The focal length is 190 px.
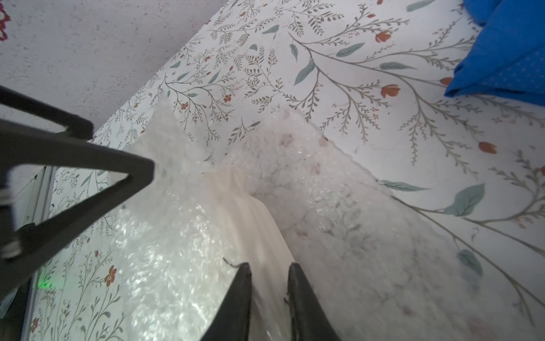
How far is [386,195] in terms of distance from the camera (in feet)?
0.468

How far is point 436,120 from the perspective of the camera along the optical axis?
15.1 cm

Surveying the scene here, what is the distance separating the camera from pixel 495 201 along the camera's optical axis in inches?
4.60

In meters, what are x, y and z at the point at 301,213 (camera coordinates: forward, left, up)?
(0.163, -0.027, -0.037)

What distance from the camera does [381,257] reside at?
5.04 inches

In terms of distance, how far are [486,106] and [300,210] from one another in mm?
156

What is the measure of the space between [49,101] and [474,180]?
70.1 centimetres

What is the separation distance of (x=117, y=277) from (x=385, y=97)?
1.101ft

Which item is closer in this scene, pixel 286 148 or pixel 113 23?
pixel 286 148

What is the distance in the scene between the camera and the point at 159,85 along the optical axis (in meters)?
0.392

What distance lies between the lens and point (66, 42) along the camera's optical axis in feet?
1.252

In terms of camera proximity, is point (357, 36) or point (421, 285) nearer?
point (421, 285)

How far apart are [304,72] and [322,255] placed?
195mm

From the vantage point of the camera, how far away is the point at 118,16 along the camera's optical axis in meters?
0.398

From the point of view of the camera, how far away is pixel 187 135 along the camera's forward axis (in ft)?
0.917

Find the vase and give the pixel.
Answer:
(244, 207)

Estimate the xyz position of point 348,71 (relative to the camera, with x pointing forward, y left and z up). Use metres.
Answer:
(0.209, -0.085, 0.098)

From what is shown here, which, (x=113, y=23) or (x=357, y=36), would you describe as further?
(x=113, y=23)
